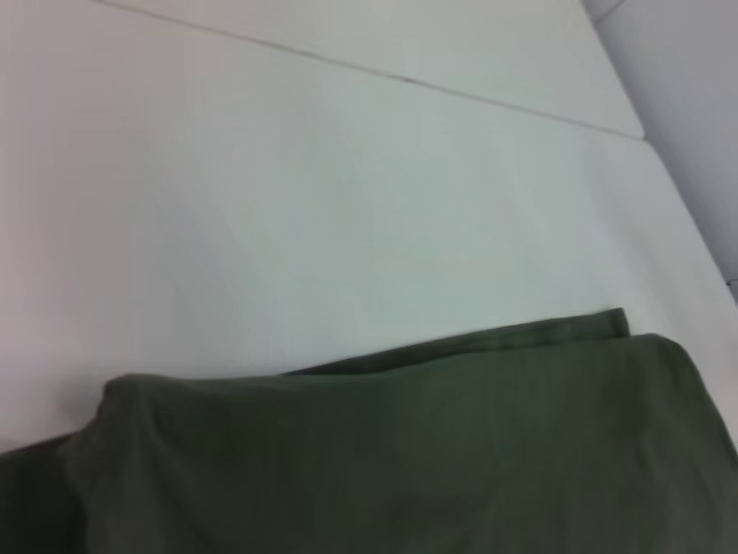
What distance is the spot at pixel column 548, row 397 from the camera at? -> ~46.1 centimeters.
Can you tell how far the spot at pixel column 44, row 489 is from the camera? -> ~24.2 centimeters.
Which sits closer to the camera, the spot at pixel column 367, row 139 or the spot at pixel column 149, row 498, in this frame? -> The spot at pixel column 149, row 498.
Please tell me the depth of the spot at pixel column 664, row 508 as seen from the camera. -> ~46.0 centimeters.
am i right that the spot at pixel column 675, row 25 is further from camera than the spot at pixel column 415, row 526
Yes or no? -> Yes.
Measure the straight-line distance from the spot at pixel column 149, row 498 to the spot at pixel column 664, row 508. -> ~35.3 centimeters.
